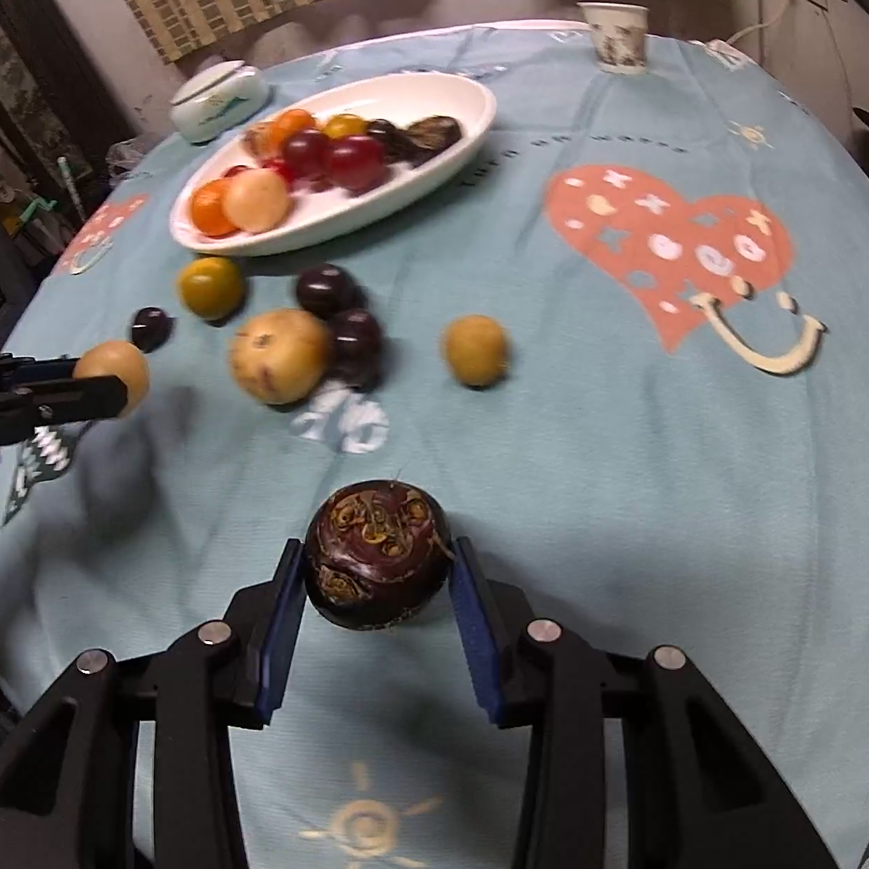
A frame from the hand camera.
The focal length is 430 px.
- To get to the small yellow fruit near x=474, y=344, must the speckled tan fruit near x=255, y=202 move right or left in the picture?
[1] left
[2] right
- 2
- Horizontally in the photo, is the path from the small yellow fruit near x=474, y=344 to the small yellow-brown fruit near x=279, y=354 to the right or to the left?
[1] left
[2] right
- 1
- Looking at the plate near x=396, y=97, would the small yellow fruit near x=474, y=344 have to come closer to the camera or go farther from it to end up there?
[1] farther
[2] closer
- 1
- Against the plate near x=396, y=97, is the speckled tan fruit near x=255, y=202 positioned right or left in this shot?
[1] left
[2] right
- 1
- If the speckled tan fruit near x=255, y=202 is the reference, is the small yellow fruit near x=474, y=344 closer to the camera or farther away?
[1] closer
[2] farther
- 1
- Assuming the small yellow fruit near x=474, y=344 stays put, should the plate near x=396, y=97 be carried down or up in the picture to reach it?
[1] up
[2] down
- 2
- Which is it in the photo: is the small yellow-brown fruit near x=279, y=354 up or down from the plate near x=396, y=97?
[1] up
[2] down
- 2
